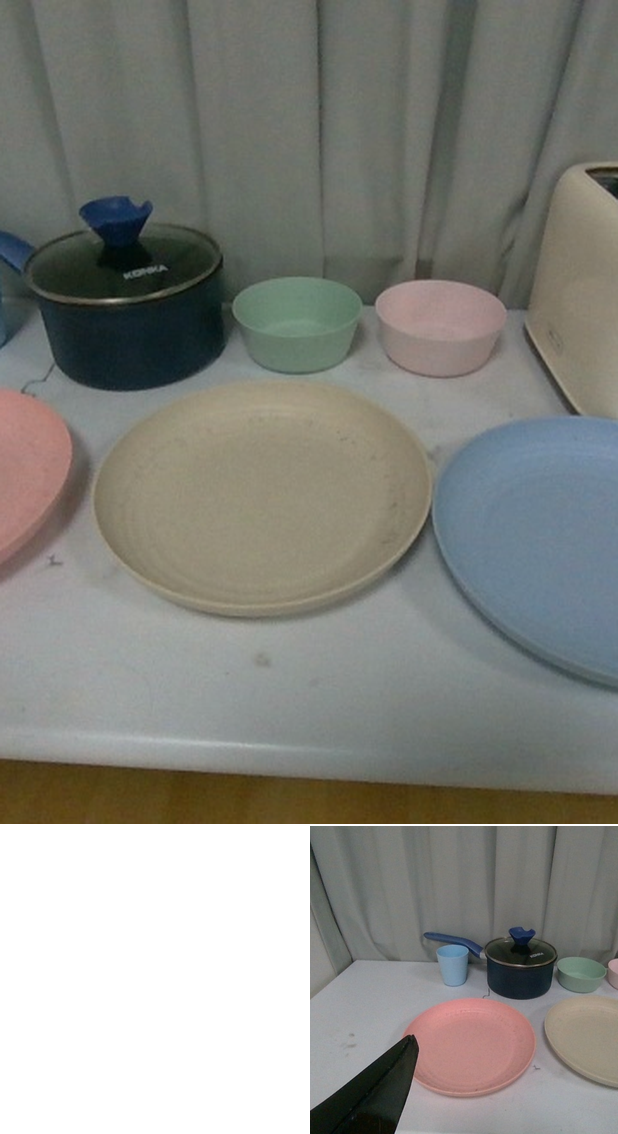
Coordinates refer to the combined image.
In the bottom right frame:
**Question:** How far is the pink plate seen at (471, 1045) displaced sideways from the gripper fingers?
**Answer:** left by 1.9 inches

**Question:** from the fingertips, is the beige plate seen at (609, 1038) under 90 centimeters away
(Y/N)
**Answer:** Y

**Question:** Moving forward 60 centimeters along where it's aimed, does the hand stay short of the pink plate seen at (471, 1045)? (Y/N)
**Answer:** N

